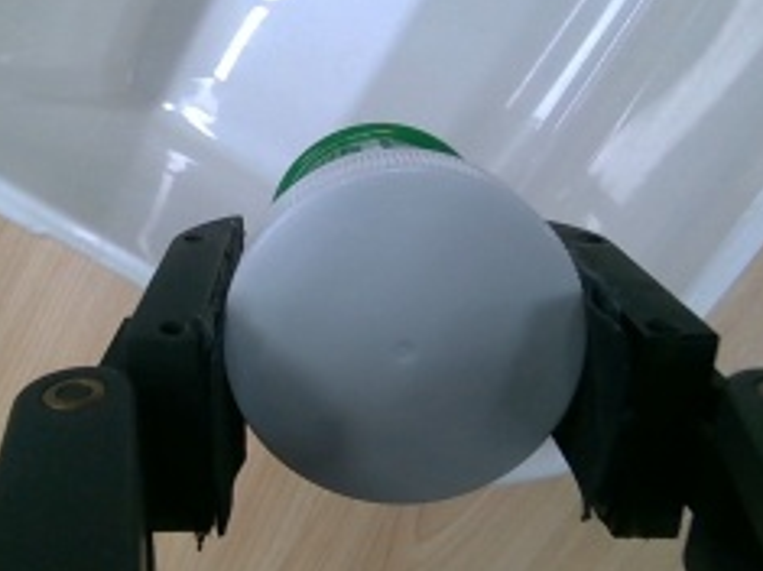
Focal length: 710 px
- How far should the jaws open to grab the small white-capped green jar? Answer in centimetres. Round it. Leave out the unit.
= 4
- Find the depth of the small white-capped green jar. Answer in centimetres. Round it. Leave out the unit.
= 8
